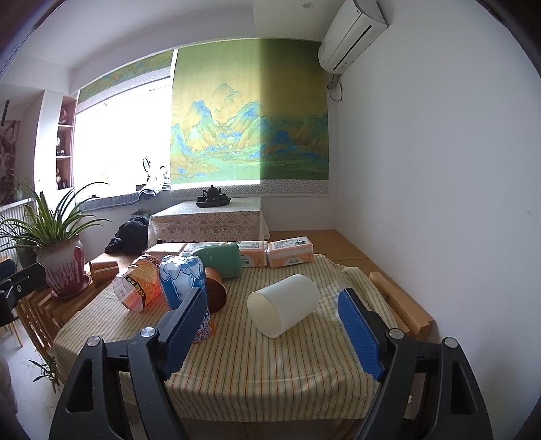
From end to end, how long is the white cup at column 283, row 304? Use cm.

Roughly 11.5 cm.

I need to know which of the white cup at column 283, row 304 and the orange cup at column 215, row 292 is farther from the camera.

Looks like the orange cup.

